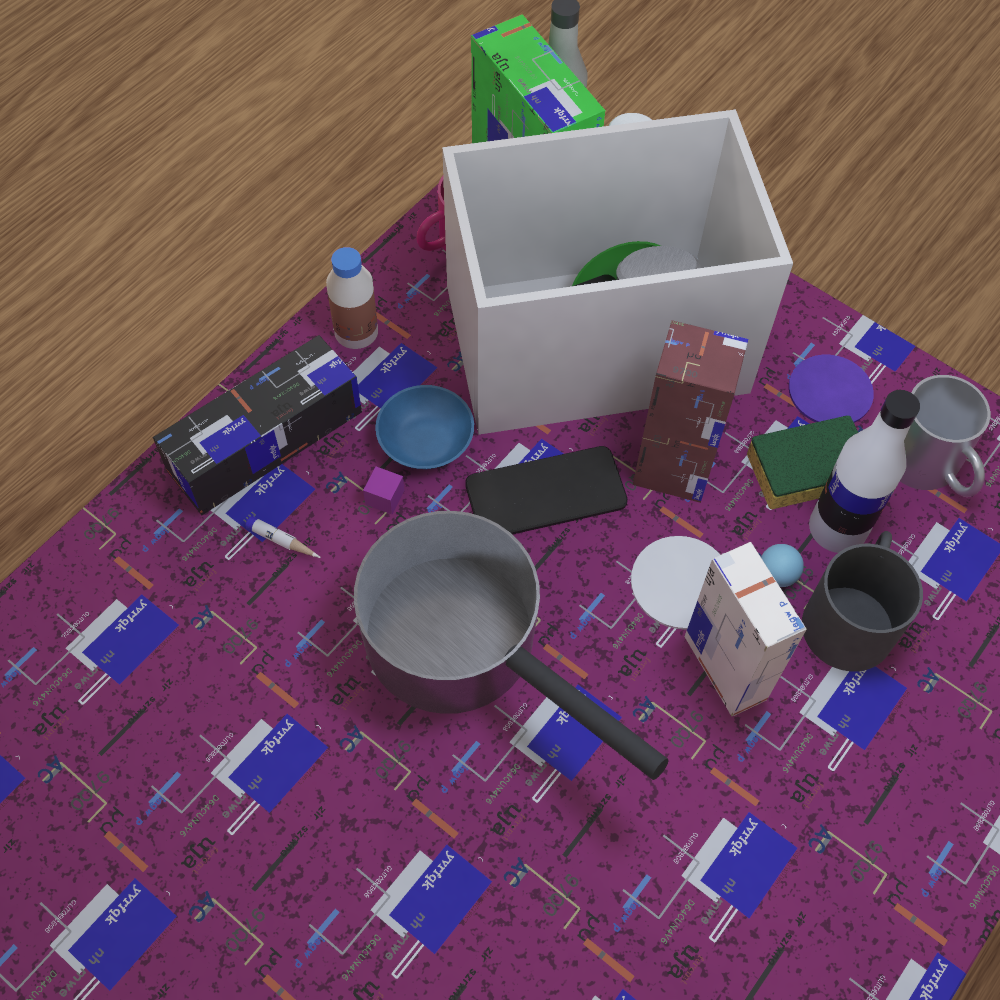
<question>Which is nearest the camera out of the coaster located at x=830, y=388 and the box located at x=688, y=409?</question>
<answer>box</answer>
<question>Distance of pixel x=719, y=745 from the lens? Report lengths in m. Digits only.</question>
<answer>1.22</answer>
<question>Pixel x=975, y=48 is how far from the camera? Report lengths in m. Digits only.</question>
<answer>2.65</answer>
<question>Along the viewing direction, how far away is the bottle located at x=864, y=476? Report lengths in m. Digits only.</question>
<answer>1.19</answer>
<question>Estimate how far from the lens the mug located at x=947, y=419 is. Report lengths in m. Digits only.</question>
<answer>1.36</answer>
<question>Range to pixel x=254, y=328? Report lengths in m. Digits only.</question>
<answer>2.29</answer>
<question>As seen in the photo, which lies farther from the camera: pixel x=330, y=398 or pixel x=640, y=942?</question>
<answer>pixel x=330, y=398</answer>
